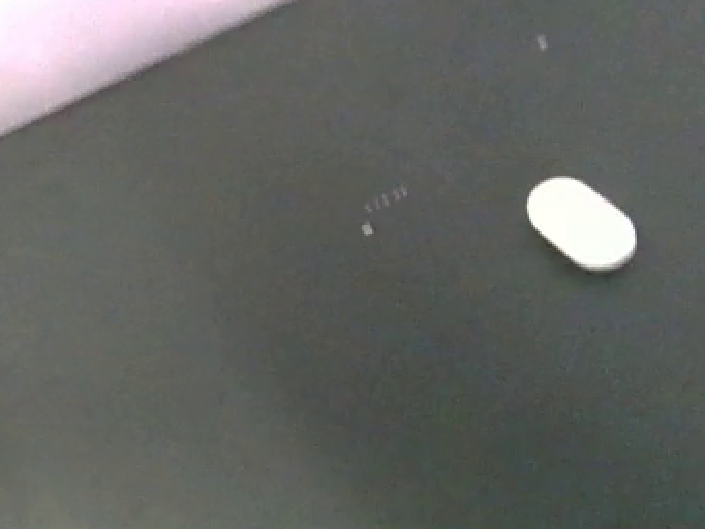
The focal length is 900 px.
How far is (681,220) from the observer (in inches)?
23.32

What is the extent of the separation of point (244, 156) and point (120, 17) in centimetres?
24.3

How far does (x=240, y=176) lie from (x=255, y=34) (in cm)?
18.3

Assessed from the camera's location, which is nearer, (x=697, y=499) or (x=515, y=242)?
(x=697, y=499)

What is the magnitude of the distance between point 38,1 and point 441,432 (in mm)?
520

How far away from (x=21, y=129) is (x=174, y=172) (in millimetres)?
165

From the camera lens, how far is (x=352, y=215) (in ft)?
2.04

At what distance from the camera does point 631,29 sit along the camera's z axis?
72.1 centimetres

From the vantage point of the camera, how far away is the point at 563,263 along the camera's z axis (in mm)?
577

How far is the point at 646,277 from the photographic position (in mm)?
566

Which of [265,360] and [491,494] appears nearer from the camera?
[491,494]

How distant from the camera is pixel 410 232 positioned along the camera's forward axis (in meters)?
0.61

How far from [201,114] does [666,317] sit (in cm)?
36.6

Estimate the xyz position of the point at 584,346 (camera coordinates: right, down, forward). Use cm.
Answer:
(12.2, 4.4, 53.8)

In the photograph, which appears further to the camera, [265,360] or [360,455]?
[265,360]

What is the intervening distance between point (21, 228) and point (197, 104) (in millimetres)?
178

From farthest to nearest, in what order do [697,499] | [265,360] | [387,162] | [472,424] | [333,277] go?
[387,162]
[333,277]
[265,360]
[472,424]
[697,499]

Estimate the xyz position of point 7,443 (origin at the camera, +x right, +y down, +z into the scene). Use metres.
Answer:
(-0.209, 0.111, 0.522)

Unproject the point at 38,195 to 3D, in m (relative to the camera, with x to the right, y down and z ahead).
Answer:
(-0.245, -0.054, 0.671)

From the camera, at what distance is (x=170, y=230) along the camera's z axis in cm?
63.0

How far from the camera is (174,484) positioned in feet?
1.63

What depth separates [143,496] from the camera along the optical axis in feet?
1.62

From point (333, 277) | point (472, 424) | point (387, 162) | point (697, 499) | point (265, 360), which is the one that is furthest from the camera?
point (387, 162)
